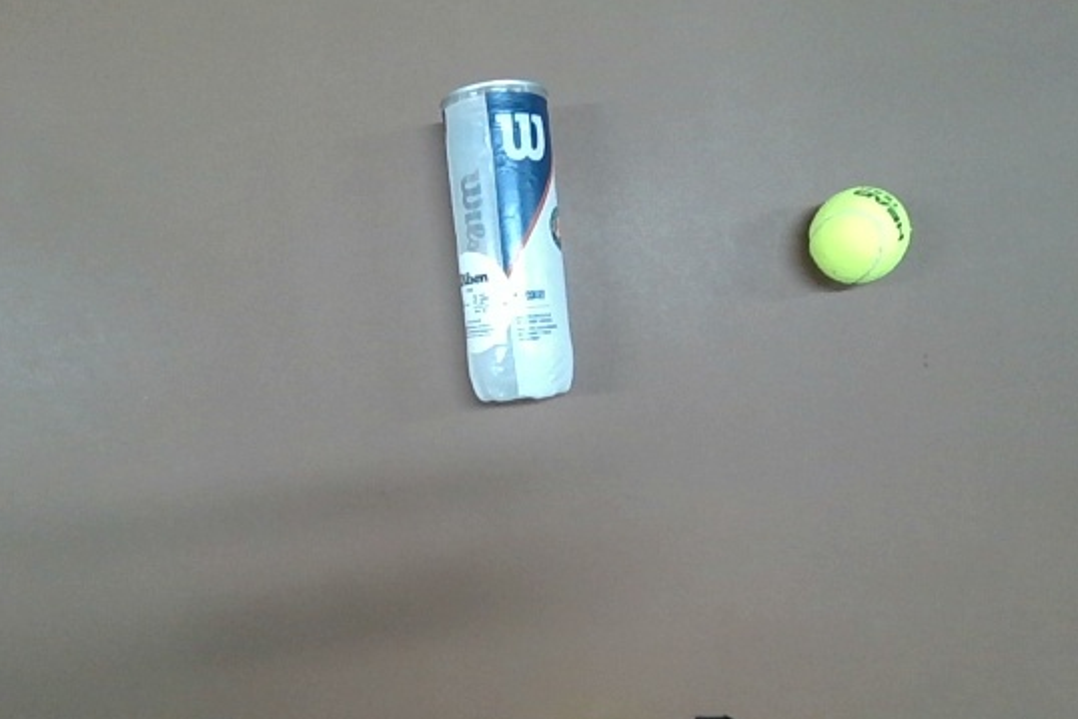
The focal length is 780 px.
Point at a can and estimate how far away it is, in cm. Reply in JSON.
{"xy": [497, 119], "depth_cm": 50.0}
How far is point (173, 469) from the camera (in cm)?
61.5
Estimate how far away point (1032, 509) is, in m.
0.606
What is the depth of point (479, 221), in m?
0.516
